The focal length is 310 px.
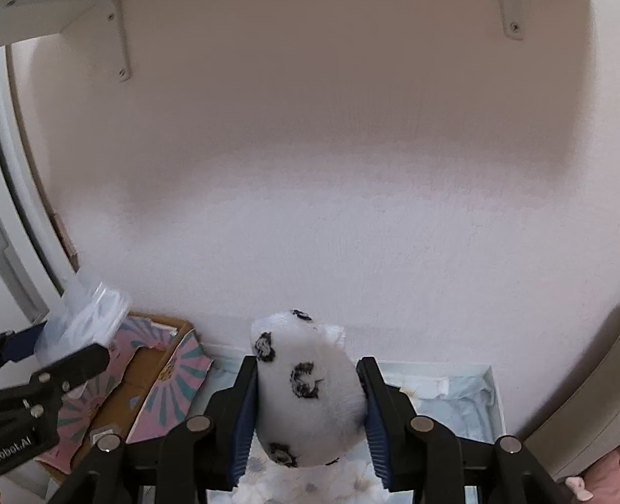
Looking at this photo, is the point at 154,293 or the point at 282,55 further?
the point at 154,293

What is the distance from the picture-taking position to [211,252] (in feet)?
1.127

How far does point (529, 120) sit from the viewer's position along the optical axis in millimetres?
197

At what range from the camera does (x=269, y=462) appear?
0.319 metres

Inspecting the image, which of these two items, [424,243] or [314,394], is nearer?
[314,394]

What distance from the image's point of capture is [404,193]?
264 mm

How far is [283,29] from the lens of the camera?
202mm

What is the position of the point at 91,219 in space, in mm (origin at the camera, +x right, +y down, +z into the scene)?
(-309, -56, 354)

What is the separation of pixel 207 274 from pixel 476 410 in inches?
16.13

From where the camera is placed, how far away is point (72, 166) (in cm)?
30.8

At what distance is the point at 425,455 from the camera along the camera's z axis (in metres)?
0.057

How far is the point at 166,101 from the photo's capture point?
0.251 m

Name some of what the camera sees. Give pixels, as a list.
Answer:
- pink plush (614, 476)

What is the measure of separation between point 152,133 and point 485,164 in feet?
1.049

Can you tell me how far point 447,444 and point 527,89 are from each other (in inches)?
10.62

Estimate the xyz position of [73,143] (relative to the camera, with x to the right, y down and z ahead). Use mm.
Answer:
(-299, -150, 288)

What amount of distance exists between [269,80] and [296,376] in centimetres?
23.4
